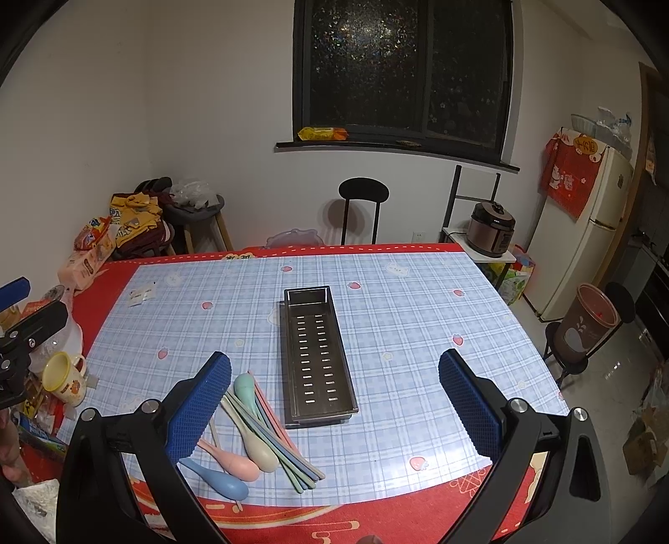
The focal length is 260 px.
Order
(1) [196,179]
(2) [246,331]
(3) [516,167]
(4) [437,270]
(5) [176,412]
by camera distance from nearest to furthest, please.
(5) [176,412]
(2) [246,331]
(4) [437,270]
(1) [196,179]
(3) [516,167]

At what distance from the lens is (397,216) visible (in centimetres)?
151.1

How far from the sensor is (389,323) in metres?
0.519

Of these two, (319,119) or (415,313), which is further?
(319,119)

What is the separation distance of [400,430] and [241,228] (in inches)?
53.32

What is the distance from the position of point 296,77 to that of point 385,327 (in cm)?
125.4

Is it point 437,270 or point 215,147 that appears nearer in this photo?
point 437,270

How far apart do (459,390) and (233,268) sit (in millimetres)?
658

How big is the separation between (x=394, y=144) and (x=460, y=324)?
3.638 ft

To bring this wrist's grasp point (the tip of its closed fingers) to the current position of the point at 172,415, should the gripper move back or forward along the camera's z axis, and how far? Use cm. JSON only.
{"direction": "back", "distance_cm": 6.7}

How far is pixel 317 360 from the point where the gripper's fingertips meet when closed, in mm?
337

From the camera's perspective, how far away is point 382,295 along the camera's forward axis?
0.588 meters

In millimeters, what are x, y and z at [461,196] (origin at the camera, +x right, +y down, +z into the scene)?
(823, -529, 1447)

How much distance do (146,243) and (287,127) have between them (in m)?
0.859

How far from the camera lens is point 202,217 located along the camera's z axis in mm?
1073

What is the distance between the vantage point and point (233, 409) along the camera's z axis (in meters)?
0.352

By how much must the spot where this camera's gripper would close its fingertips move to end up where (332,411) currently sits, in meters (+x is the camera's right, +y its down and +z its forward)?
(-0.002, 0.172, 0.239)

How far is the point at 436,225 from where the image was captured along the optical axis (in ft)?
5.161

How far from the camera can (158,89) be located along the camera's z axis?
32.71 inches

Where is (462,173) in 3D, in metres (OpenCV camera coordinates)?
(0.800, -0.648, 1.351)

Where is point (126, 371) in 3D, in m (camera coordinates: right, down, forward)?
(-0.426, 0.192, 0.375)

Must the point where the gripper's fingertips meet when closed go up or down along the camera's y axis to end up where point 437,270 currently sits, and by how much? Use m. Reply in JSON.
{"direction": "up", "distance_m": 0.057}

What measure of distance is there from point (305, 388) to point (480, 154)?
1732 mm

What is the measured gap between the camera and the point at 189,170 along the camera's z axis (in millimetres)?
1160

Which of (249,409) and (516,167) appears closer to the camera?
(249,409)

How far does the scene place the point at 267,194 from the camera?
1324 mm

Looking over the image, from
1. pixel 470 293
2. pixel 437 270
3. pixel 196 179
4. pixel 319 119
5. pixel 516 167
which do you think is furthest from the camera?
pixel 516 167
